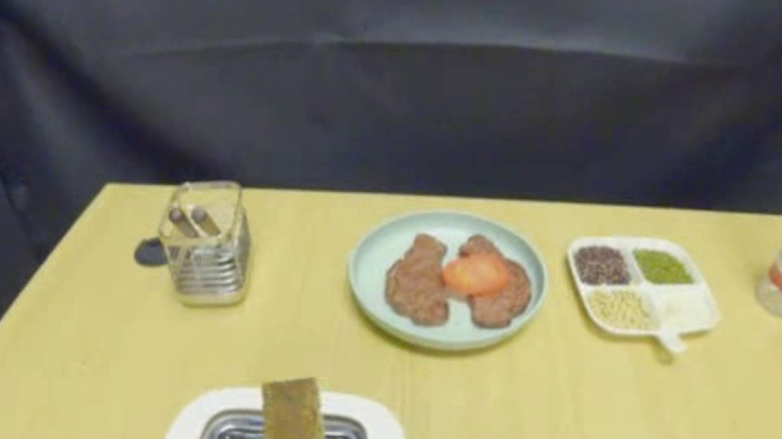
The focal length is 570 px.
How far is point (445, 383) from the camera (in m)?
0.47
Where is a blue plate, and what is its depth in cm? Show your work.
Location: (447, 224)
Opposite edges: (350, 280), (546, 280)
Apparent size = 546 − 350 = 196 px
Physical size ≈ 20.6 cm
Distance from the camera = focal length × physical size ÷ apparent size = 570 × 20.6 ÷ 196 = 59.9 cm
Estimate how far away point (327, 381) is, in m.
0.48
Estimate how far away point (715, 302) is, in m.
0.53
